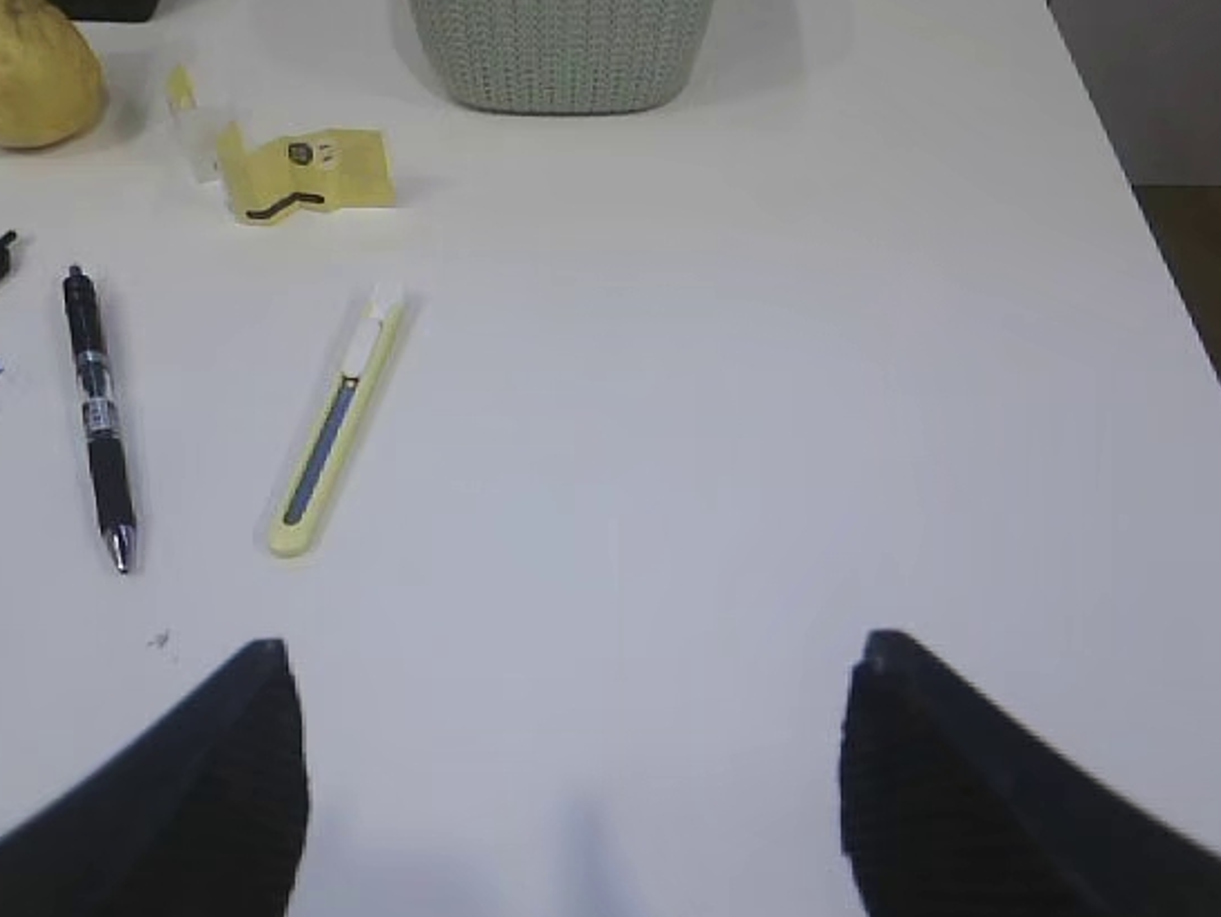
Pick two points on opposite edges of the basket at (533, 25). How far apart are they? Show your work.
Actual span ≈ 13.0 cm
Edge pixels: (419, 27), (705, 27)
Span in pixels = 705 - 419 = 286 px
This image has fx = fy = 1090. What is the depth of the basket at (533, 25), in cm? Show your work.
Distance from the camera = focal length × actual span / span in pixels = 1090 × 13.0 / 286 = 49.5 cm
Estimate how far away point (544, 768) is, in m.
0.333
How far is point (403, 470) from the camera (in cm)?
39.9
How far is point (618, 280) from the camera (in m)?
0.461
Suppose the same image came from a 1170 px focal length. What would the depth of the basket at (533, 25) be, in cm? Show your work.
Distance from the camera = focal length × actual span / span in pixels = 1170 × 13.0 / 286 = 53.2 cm
